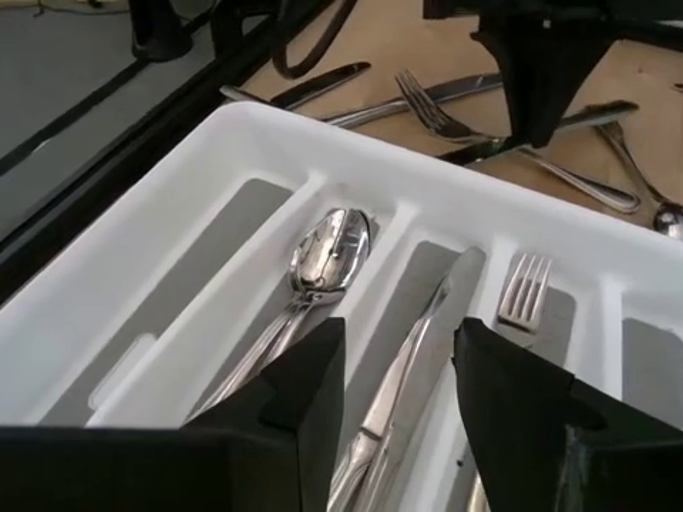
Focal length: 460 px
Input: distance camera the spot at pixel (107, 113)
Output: 1790 millimeters
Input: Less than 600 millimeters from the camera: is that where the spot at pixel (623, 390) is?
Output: Yes
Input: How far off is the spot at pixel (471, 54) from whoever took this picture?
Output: 427 millimeters
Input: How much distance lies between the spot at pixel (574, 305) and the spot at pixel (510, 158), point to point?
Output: 128 millimeters
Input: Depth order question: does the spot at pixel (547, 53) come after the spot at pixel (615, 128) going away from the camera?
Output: No
